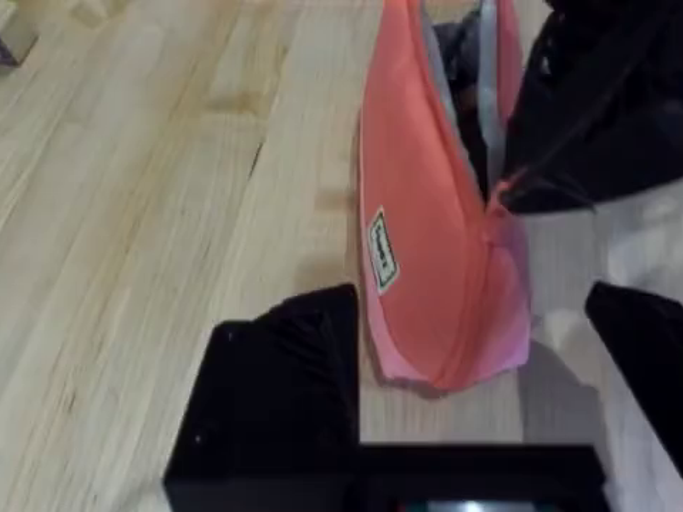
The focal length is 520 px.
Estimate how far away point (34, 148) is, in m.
0.339
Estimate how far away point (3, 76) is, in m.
0.365
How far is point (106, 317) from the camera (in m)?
0.291
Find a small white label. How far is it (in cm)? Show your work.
Location: (380, 243)
Edges: (374, 220), (389, 285)
Size in the image = sqrt((389 - 374)**2 + (285 - 220)**2) = 67 px
Physical size ~ 3.0 cm
Distance from the camera = focal length * physical size / size in the image = 520 * 3.0 / 67 = 23.3 cm
